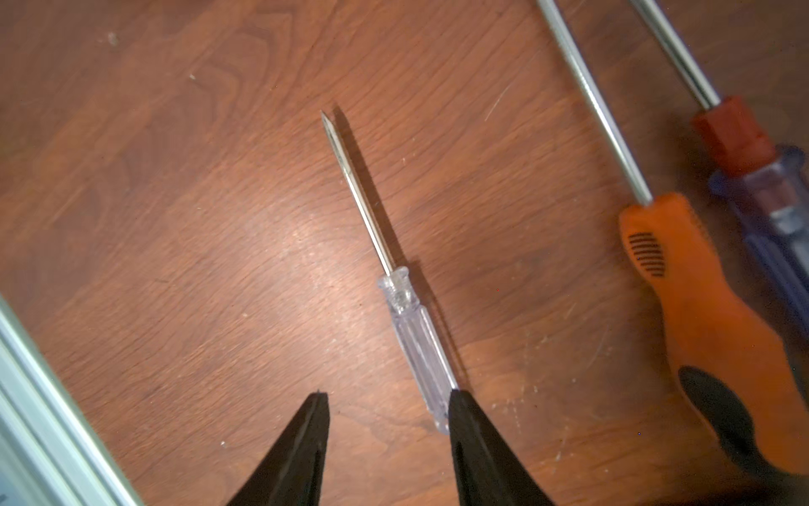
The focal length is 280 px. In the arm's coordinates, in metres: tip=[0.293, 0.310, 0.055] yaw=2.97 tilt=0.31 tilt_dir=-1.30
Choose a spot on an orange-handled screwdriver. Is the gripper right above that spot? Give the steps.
Orange-handled screwdriver: pixel (729, 364)
Where the gripper would land: (406, 354)
Gap right in the picture ≈ 0.105 m
Gap up in the picture ≈ 0.018 m (measured in the arm's xy plane; from this camera angle, the point appears below the landing spot)
Picture right, in the arm's axes = (cos(yaw), sin(yaw)) = (cos(2.97), sin(2.97)) = (-0.985, 0.171)
Picture up, in the arm's axes = (-sin(yaw), cos(yaw)) = (-0.171, -0.985)
Move = gap right × picture right + gap up × picture up = 0.105 × (-0.985, 0.171) + 0.018 × (-0.171, -0.985) = (-0.107, 0.000) m
Goal = tip + move = (0.293, 0.310) + (-0.107, 0.000) = (0.186, 0.310) m
Distance to move = √((-0.107)² + 0.000²) = 0.107 m
Lined up (within 0.02 m)? 0.107 ≥ 0.02, so no
